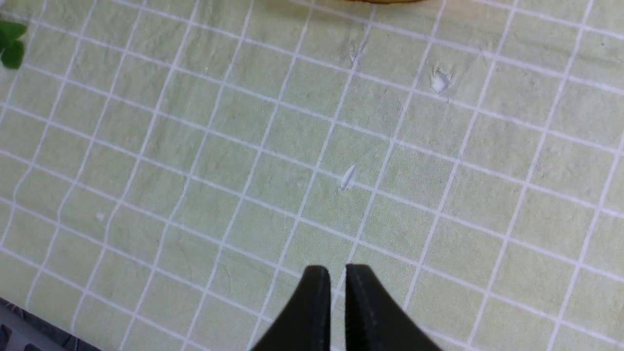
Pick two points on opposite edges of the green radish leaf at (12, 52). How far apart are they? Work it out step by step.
Real size ≈ 2.7 cm
Edges: (8, 68), (16, 40)
Size in the image = sqrt((16 - 8)^2 + (68 - 40)^2) = 29 px
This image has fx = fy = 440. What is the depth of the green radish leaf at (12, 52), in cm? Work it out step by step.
Distance = focal length * real size / size in the image = 440 * 2.7 / 29 = 41.0 cm
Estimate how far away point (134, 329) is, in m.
0.35
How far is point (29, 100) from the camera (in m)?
0.40
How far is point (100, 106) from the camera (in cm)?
38.1
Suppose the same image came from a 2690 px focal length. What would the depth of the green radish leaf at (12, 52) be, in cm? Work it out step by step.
Distance = focal length * real size / size in the image = 2690 * 2.7 / 29 = 250.4 cm
